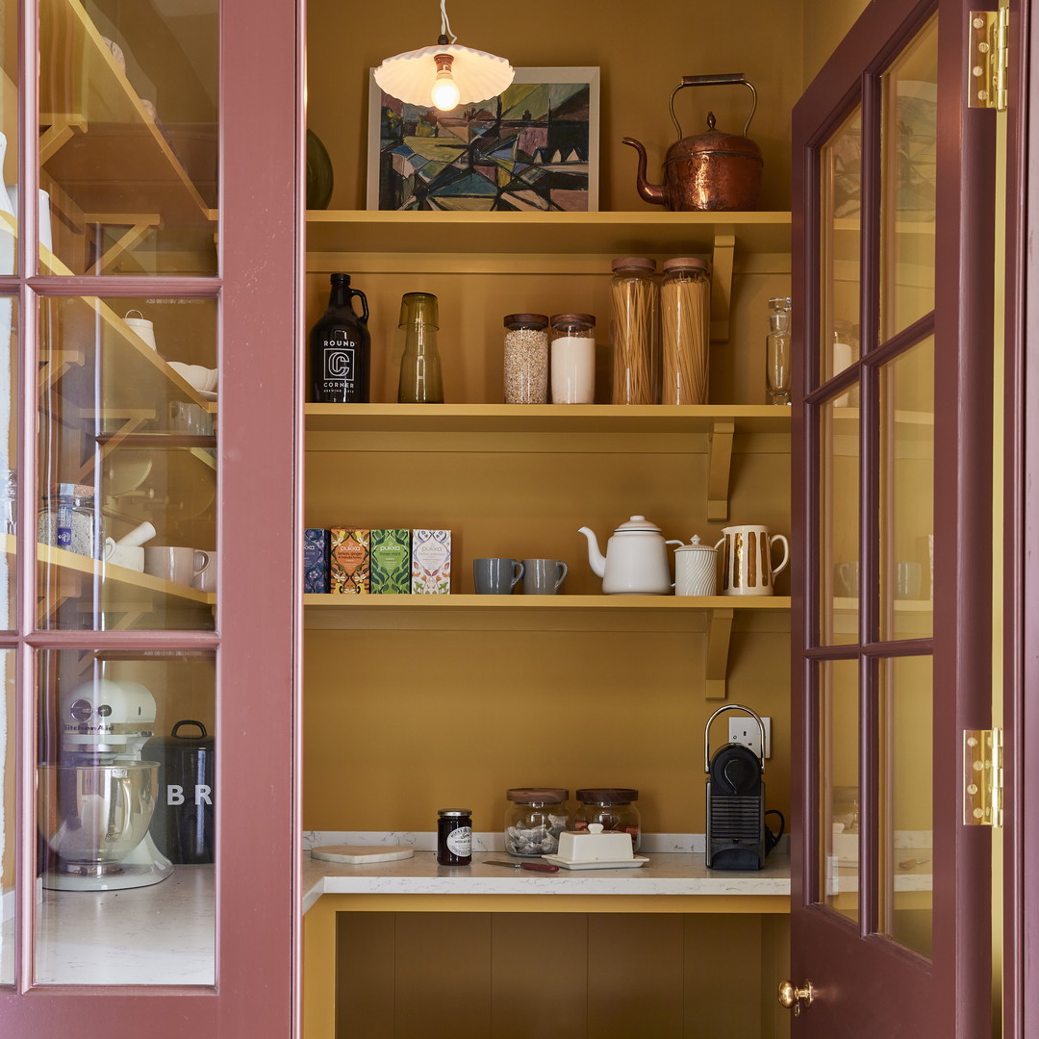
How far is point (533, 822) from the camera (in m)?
2.65
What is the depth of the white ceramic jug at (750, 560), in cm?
269.1
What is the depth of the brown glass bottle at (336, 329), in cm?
270.9
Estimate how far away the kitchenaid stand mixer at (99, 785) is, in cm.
121.7
